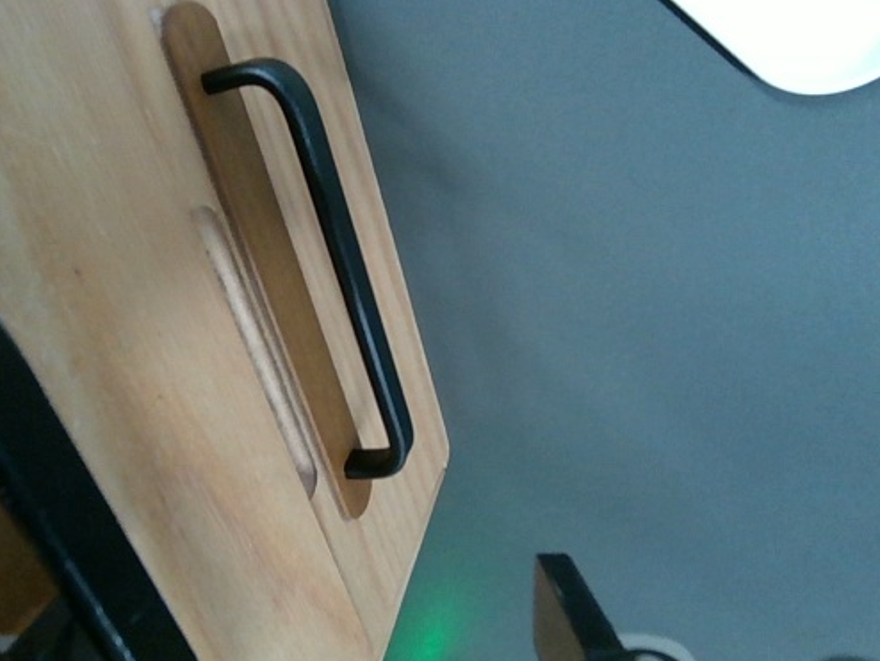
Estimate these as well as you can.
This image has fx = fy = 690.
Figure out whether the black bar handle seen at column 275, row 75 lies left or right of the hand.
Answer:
Left
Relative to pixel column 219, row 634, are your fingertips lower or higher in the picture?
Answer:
Higher
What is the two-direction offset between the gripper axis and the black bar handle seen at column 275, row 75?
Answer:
Left by 2.0 centimetres and up by 12.4 centimetres
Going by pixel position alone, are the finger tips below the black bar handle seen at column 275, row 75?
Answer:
Yes
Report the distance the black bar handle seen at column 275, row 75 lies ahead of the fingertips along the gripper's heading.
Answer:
7.4 centimetres
